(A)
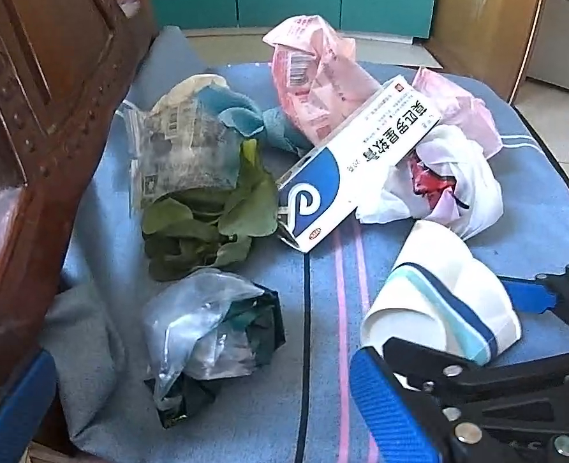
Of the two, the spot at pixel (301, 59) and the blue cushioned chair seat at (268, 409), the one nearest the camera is the blue cushioned chair seat at (268, 409).
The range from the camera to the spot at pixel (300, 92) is 28.1 centimetres.
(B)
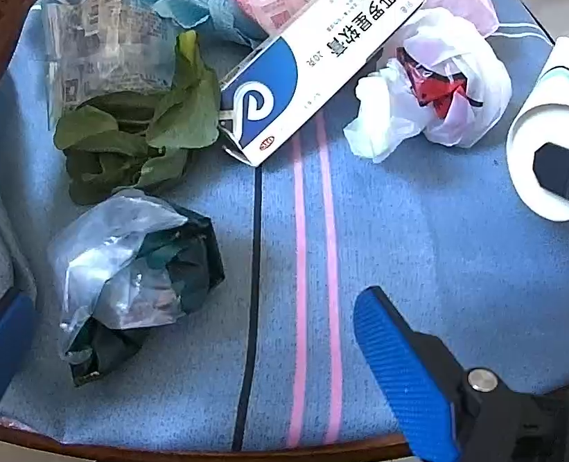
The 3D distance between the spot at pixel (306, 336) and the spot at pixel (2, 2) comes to 22.2 centimetres.
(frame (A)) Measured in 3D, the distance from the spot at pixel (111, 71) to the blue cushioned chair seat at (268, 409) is 24.3 centimetres.
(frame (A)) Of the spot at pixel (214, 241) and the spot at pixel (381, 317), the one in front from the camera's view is the spot at pixel (381, 317).
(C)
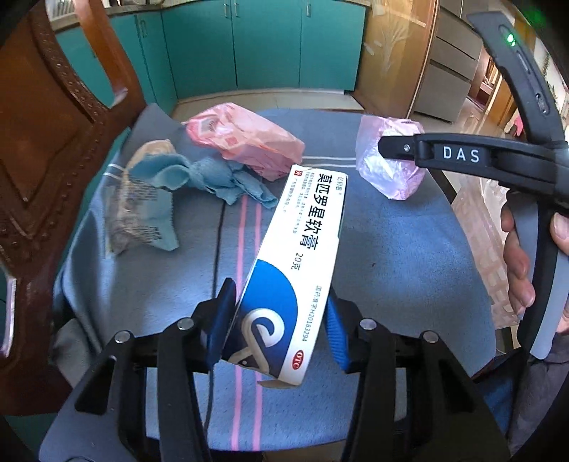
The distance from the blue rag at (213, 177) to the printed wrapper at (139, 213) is 8.1 centimetres.
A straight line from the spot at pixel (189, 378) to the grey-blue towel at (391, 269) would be 16.4 centimetres long.
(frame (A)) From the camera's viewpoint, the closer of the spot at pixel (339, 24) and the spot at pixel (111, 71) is the spot at pixel (111, 71).
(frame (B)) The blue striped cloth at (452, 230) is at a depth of 20.5 centimetres.
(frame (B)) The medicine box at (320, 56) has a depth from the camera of 19.9 centimetres.
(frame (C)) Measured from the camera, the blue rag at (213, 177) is 20.8 centimetres away.
